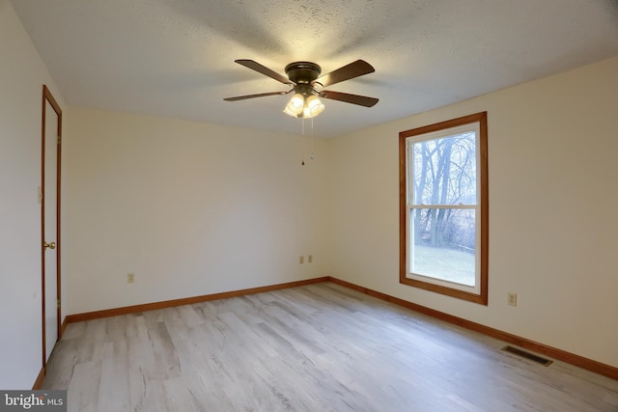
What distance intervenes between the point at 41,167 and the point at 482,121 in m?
3.79

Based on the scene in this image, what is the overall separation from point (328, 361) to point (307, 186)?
2.92 meters

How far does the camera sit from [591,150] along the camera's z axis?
2.45 m

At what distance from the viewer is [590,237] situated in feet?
8.07

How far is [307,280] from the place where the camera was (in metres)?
5.04

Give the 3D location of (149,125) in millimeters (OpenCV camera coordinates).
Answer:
(-1926, -966, 3801)

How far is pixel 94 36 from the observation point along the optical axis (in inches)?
78.8

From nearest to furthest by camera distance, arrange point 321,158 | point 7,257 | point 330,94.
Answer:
point 7,257, point 330,94, point 321,158

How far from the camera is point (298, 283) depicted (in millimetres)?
4934

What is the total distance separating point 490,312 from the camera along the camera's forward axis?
3084mm

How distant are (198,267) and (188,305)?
475 millimetres

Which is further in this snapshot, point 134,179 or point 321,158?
point 321,158

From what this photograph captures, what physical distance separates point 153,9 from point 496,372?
337 cm

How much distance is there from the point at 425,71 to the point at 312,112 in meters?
1.00

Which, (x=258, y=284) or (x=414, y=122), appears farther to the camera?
(x=258, y=284)

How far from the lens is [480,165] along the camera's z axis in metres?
3.15

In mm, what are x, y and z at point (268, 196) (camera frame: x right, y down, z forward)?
(-593, -143, 4668)

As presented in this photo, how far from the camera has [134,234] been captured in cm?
374

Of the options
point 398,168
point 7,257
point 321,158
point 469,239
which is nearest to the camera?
point 7,257

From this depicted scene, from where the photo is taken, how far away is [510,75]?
2.63 m

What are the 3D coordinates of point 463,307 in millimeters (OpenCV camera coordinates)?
(1620, 1066, 3316)

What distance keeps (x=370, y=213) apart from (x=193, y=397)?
3085 mm
